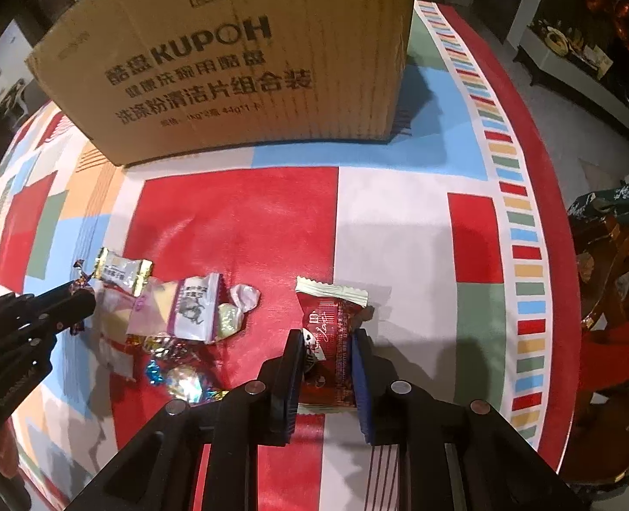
the surface at (356, 199) distance from lens ... 15.6 cm
the surface at (287, 381) depth (from camera) ... 8.2 cm
the surface at (341, 403) distance from the surface at (429, 217) ... 11.4 cm
the surface at (471, 152) depth ... 16.0 cm
the surface at (305, 159) camera distance ... 16.8 cm
extra camera distance the surface at (429, 217) compared to the surface at (341, 403) ... 4.1 cm
